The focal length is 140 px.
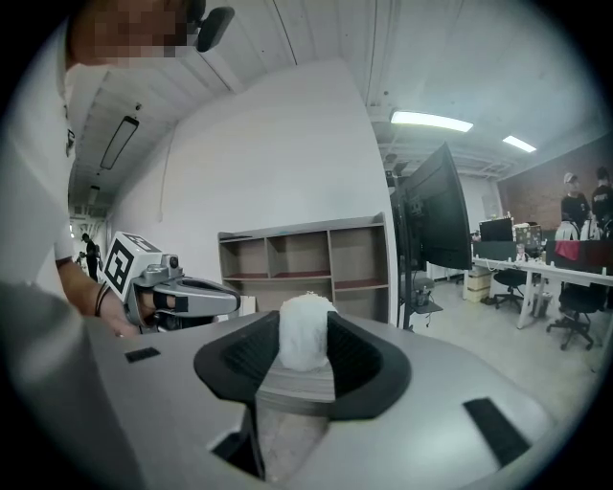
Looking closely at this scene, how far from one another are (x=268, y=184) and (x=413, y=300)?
144.6 cm

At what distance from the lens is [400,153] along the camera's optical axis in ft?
7.205

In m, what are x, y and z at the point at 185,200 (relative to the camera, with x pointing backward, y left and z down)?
(-0.982, 1.057, -0.356)

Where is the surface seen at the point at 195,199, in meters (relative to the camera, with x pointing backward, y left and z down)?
(-0.955, 0.907, -0.341)

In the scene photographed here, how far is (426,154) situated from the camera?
2.126m

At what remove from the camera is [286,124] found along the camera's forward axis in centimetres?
82.0

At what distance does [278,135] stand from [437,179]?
42.09 inches

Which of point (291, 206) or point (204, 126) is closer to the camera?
point (291, 206)

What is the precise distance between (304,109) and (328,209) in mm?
768

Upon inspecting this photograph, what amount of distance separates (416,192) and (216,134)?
1.716 metres

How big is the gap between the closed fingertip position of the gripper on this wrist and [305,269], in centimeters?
69.8

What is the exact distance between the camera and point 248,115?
0.883 metres

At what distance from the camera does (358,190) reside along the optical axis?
0.743 m

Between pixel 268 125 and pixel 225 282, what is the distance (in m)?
1.101

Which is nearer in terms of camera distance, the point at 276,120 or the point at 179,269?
the point at 179,269

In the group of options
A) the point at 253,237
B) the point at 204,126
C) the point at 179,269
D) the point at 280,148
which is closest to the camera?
the point at 179,269

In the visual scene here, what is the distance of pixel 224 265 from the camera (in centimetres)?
78.3

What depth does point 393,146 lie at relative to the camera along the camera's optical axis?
2.018 metres

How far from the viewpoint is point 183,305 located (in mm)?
125

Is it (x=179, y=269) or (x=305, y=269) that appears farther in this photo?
(x=305, y=269)

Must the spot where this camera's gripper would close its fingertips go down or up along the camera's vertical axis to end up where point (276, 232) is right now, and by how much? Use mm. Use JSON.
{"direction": "up", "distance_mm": 111}

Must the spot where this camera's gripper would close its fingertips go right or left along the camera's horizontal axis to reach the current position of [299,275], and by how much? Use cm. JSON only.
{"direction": "left", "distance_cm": 4.3}

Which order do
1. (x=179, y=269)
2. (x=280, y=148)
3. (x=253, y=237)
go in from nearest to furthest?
(x=179, y=269)
(x=253, y=237)
(x=280, y=148)

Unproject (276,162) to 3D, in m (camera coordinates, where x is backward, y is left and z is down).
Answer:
(-0.828, 0.206, -0.505)

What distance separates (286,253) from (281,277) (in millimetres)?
152

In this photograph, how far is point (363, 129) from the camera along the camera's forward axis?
0.734 metres

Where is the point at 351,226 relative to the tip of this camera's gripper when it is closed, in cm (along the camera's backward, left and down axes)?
(-53.3, -19.9, -12.5)
